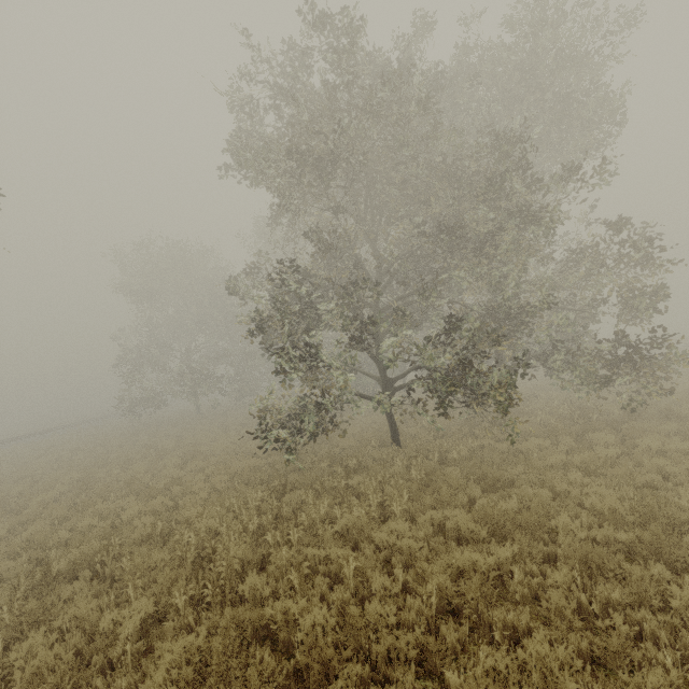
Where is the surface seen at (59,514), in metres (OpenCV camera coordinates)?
(-8.58, 5.11, 10.38)

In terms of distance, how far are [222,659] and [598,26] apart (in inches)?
819

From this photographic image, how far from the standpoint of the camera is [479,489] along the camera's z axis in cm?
865

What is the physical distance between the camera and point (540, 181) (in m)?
10.1

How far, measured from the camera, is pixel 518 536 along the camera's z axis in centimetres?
596

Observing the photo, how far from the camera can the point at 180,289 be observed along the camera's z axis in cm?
2966

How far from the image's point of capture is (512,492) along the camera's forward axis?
8.09 m

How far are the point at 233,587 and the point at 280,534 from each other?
1222 mm

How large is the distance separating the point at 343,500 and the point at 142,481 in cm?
864

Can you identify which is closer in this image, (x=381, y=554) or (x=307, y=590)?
(x=307, y=590)

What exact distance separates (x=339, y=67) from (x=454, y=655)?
42.4 ft

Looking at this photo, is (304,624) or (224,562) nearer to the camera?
(304,624)

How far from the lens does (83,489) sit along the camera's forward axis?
13172mm

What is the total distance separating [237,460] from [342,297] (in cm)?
830

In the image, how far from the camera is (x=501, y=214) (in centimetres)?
1013

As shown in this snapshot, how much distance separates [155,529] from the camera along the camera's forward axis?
27.4 ft

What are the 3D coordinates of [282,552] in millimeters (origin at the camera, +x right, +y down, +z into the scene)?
(-1133, 3812, 6305)

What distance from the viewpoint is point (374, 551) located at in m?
6.77

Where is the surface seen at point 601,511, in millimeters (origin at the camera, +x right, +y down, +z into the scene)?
(5206, 3394, 6984)

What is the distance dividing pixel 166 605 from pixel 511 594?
5.58 metres

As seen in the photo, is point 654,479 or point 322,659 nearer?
point 322,659

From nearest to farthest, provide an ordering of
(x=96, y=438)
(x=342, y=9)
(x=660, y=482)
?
(x=660, y=482) → (x=342, y=9) → (x=96, y=438)

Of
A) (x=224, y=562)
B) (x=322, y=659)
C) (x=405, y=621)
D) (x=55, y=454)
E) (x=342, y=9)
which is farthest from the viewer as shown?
(x=55, y=454)
